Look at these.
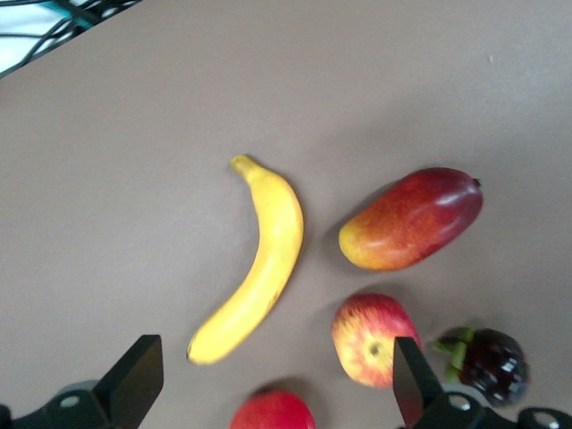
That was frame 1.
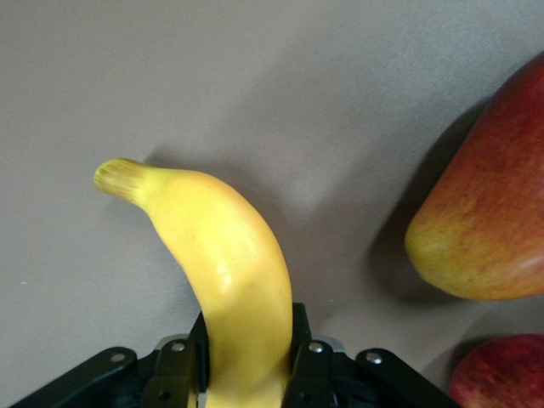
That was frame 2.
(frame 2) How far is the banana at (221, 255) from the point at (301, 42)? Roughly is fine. 11 cm.
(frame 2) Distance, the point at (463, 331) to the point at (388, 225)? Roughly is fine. 6 cm.
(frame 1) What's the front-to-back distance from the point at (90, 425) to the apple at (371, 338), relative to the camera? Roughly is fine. 20 cm.
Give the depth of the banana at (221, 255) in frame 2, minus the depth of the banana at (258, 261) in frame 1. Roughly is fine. -22 cm.
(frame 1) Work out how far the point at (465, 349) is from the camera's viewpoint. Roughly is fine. 32 cm.
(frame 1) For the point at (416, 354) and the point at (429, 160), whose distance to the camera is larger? The point at (429, 160).
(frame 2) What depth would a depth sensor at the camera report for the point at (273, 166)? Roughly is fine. 16 cm.
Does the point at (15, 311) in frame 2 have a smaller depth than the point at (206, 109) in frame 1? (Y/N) Y.
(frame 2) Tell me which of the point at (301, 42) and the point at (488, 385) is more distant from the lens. The point at (301, 42).
